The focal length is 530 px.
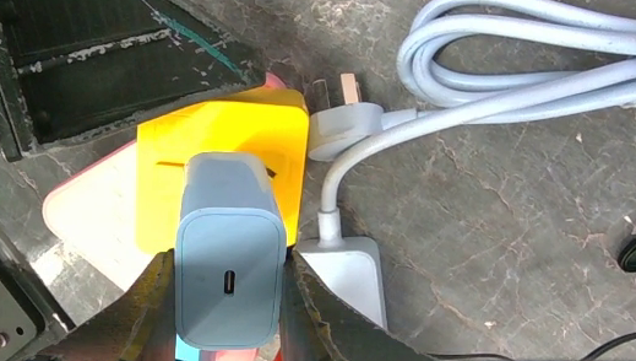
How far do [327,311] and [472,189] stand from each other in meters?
0.175

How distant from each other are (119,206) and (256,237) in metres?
0.134

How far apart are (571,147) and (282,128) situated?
137 millimetres

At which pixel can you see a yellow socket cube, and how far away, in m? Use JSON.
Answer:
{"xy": [177, 139], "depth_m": 0.179}

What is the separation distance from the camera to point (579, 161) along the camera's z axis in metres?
0.248

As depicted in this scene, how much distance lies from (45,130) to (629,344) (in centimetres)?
26.5

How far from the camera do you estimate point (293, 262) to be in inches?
5.18

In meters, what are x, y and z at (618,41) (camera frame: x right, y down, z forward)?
(0.105, -0.049, 0.209)

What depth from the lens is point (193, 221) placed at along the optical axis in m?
0.125

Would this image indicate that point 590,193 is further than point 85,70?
Yes

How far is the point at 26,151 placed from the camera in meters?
0.138

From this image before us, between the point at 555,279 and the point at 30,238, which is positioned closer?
the point at 555,279

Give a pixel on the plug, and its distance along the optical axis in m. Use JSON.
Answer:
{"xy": [232, 275], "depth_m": 0.131}

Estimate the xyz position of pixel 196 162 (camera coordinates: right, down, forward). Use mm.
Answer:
(-37, -5, 158)

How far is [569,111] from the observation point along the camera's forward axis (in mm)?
220

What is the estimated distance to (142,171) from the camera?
0.180 metres

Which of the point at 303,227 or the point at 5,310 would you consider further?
the point at 5,310

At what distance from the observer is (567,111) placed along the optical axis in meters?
0.220

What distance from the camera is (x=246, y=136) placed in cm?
18.1
